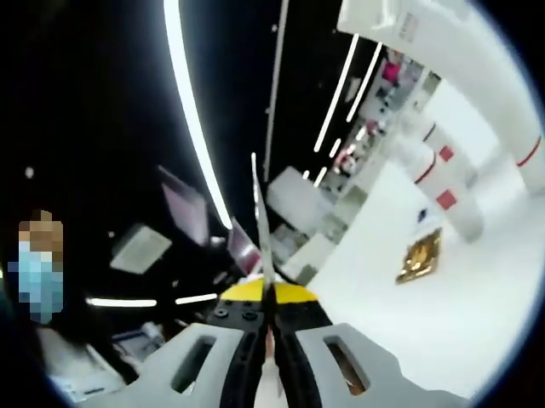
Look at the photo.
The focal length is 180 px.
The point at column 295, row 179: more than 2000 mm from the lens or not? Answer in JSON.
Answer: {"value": true}
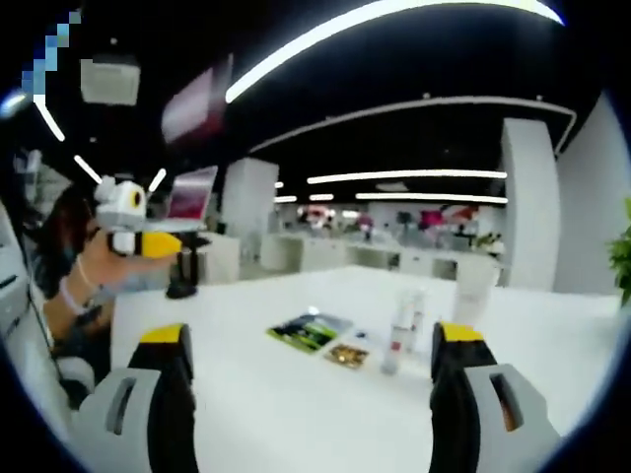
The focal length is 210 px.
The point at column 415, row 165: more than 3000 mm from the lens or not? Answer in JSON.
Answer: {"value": true}
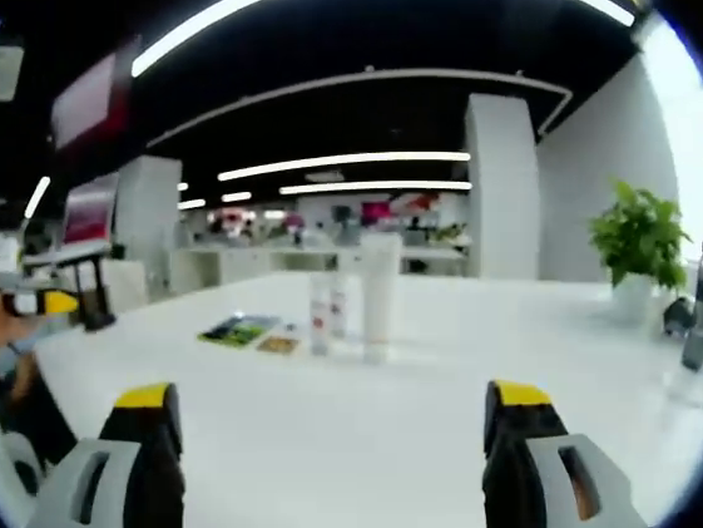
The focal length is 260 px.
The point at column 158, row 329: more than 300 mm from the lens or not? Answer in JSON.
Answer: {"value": true}
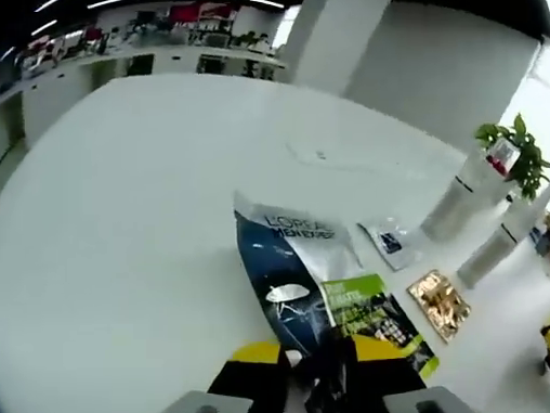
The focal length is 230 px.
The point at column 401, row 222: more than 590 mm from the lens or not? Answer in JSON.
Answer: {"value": false}
